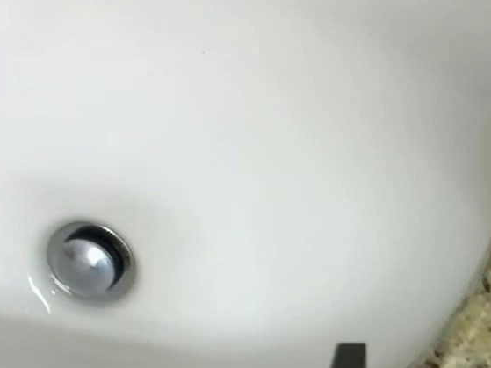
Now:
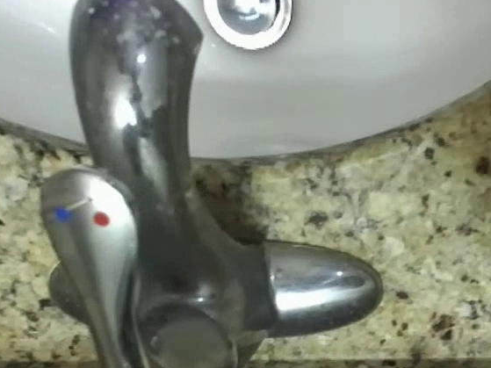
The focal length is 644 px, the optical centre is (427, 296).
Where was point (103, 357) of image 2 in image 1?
out of view
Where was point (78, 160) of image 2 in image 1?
out of view
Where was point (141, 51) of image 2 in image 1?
out of view
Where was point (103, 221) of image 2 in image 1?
out of view
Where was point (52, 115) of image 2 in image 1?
out of view
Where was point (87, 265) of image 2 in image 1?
out of view
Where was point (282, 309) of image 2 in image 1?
out of view
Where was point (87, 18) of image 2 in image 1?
out of view
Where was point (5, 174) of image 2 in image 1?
out of view
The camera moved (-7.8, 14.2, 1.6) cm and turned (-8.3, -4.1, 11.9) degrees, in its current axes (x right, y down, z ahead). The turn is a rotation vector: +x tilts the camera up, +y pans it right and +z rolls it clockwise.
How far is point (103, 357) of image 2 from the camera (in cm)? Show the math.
Match in image 1: out of view, so can't triangulate
Depth by eye ≈ 20.7 cm
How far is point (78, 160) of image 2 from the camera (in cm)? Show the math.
Match in image 1: out of view, so can't triangulate
Depth by eye ≈ 28.6 cm
